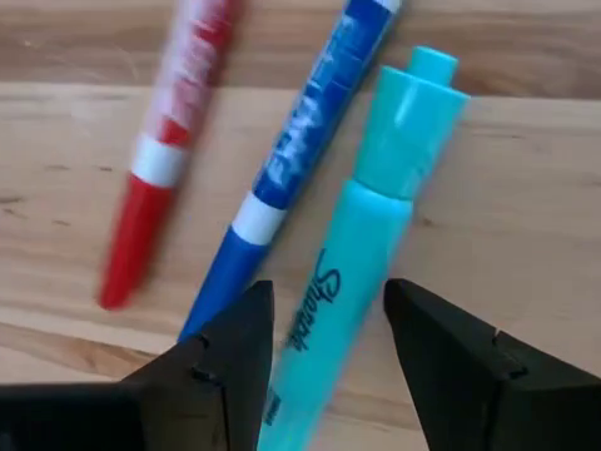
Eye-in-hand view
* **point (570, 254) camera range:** 9 cm
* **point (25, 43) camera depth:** 10 cm
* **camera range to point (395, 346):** 11 cm
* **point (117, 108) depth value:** 10 cm
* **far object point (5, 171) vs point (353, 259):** point (5, 171)
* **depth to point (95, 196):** 11 cm
